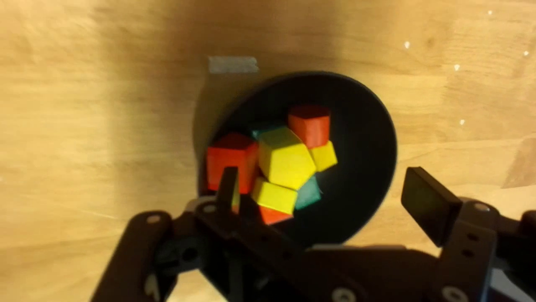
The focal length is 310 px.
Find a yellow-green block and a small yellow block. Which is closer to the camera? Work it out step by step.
Yellow-green block: at (287, 166), depth ≈ 23.1 cm
Small yellow block: at (323, 153), depth ≈ 26.0 cm
Compare the depths: 23.1 < 26.0
Answer: yellow-green block
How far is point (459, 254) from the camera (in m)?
0.084
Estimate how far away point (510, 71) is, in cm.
34.9
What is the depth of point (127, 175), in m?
0.269
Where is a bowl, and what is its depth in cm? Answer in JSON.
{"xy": [354, 183], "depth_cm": 30.1}
